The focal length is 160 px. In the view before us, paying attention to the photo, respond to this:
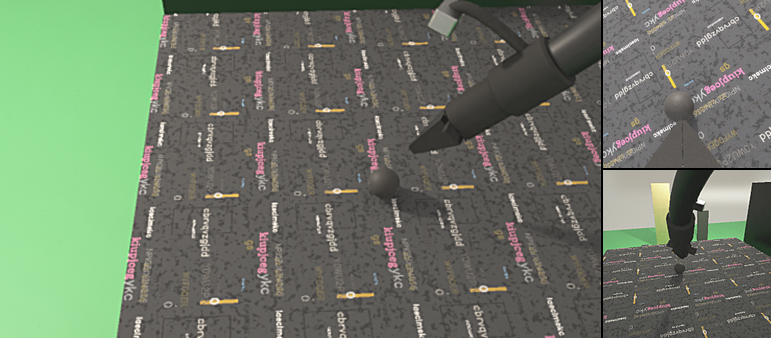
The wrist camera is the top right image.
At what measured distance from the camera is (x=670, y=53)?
27.6 centimetres

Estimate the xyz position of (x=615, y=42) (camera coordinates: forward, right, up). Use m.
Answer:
(0.306, -0.134, 0.079)

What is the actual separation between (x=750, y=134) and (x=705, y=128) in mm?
61

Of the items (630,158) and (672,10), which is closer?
(630,158)

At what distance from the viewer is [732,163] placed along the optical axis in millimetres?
219

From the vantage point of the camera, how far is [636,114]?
26.4 centimetres

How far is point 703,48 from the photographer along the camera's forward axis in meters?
0.27

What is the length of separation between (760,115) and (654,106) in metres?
0.15

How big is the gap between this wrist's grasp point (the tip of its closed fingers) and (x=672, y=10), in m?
0.22

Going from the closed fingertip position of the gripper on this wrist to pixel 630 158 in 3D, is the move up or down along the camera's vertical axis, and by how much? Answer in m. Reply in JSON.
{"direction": "down", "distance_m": 0.074}

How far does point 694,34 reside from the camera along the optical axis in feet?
0.90

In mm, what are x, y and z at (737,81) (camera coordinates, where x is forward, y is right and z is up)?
(242, 74, 3)

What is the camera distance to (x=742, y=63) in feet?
0.81

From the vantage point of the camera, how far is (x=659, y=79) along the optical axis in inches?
10.61

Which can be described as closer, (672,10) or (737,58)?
(737,58)

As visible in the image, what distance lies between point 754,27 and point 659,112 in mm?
197

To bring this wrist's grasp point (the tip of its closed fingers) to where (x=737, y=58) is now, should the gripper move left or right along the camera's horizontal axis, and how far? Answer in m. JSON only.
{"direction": "right", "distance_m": 0.080}

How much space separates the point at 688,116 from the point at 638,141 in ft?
0.32

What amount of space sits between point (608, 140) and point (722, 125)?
0.18 metres

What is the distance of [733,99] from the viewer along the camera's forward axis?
237 mm

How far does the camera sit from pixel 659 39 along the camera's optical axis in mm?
287

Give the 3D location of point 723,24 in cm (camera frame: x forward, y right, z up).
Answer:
(26.7, 5.9, 9.6)

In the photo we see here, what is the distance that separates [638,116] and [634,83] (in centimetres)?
5.6
